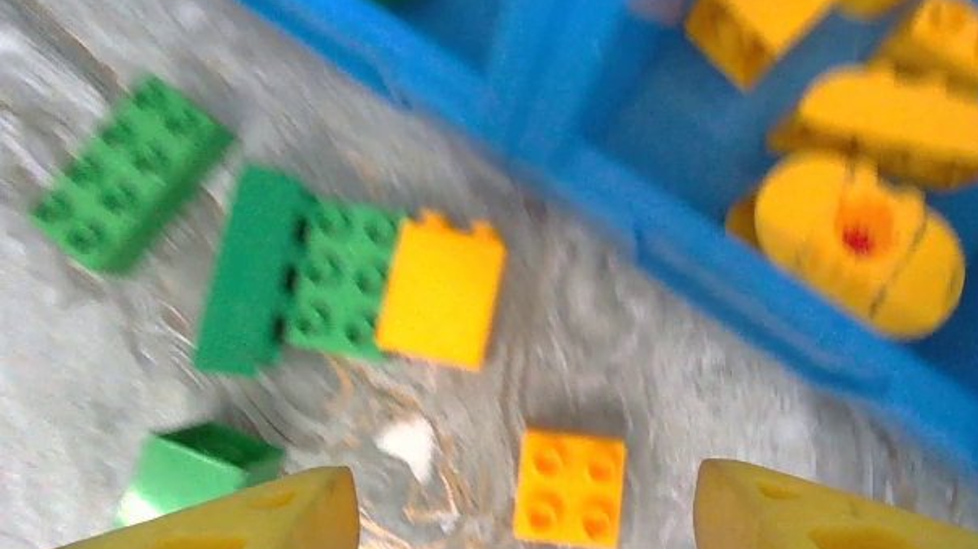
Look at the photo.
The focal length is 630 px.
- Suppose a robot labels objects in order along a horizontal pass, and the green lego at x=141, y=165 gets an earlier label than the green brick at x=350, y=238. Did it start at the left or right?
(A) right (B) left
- (B) left
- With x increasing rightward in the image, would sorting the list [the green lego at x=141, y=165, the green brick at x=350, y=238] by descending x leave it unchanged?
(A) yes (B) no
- (B) no
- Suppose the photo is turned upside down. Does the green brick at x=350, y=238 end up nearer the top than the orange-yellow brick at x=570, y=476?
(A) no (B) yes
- (A) no
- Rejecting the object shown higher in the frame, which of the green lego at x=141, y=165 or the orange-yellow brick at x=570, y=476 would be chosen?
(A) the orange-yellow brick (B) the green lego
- (A) the orange-yellow brick
